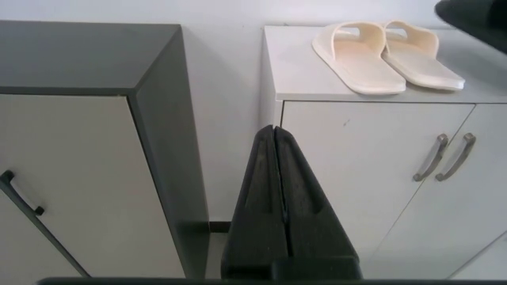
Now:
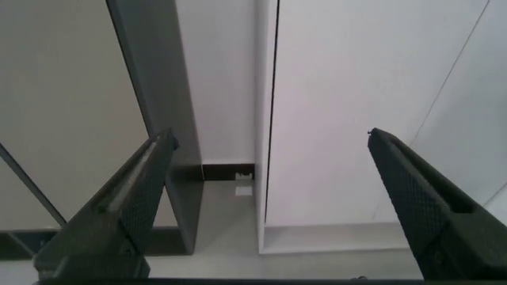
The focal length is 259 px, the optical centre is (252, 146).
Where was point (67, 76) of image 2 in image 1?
[76, 124]
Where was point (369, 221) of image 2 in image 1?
[379, 245]
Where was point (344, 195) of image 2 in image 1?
[354, 222]
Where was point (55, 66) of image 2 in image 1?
[63, 116]
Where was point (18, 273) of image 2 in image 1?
out of view
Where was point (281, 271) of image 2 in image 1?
out of view
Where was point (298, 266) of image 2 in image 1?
out of view
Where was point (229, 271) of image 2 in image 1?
out of view
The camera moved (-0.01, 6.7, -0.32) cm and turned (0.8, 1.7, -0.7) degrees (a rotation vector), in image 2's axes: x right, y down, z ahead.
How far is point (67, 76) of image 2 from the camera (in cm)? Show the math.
Same point in image 1: (76, 124)
Lens distortion: small
With the camera's turn undone = (76, 124) rotated by (-0.8, -1.7, 0.7) degrees = (65, 125)
Parallax in y = 125 - 76 = 49 px
Pixels from centre = 125 - 146 = -21 px
Depth = (focal length * move down - pixels from centre * move ahead) / parallax = (259 * 6.7 - (-21) * (-0.32)) / 49 = (1735.3 - 6.72) / 49 = 1728.58 / 49 = 35.3 cm
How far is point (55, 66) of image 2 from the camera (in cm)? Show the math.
Same point in image 1: (63, 116)
Lens distortion: small
With the camera's turn undone = (63, 116) rotated by (-0.8, -1.7, 0.7) degrees = (52, 117)
Parallax in y = 117 - 66 = 51 px
Pixels from centre = 117 - 146 = -29 px
Depth = (focal length * move down - pixels from centre * move ahead) / parallax = (259 * 6.7 - (-29) * (-0.32)) / 51 = (1735.3 - 9.28) / 51 = 1726.02 / 51 = 33.8 cm
